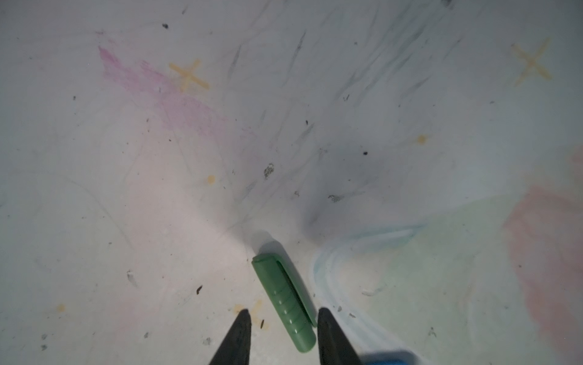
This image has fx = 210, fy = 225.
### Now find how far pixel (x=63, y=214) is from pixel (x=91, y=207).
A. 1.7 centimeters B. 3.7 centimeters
A.

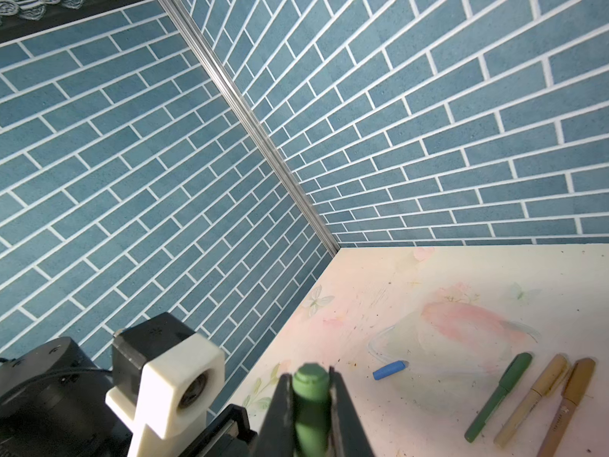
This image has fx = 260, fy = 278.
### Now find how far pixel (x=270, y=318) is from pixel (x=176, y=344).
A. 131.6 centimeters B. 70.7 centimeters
B.

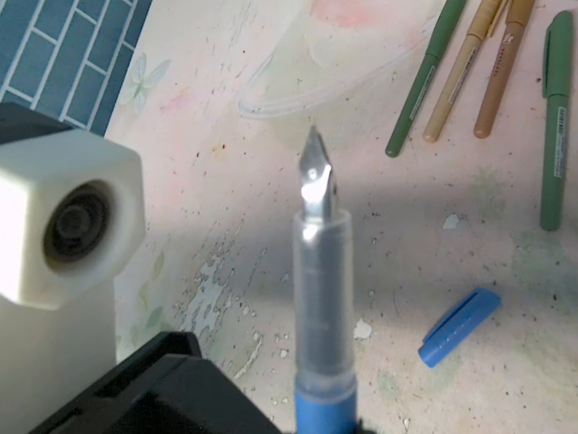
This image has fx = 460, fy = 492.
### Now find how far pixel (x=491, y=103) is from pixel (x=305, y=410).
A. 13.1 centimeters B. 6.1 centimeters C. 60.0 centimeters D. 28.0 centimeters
D.

